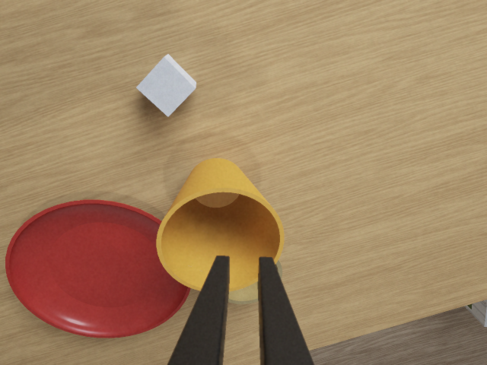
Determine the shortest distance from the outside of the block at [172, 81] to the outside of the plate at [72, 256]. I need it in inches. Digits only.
3.6
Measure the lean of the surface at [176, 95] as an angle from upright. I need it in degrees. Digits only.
90
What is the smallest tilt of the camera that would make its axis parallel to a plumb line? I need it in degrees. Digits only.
27
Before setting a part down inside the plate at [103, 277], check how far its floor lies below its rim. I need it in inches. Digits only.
0.5
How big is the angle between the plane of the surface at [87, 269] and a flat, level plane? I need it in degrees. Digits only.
0
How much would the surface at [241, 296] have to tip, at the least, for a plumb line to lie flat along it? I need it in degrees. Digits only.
2
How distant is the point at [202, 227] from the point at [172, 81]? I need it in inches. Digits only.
4.9
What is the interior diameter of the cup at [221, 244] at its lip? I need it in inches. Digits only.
3.2
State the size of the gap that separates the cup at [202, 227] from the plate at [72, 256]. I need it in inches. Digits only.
1.1
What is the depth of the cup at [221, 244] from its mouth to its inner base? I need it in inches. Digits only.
3.6
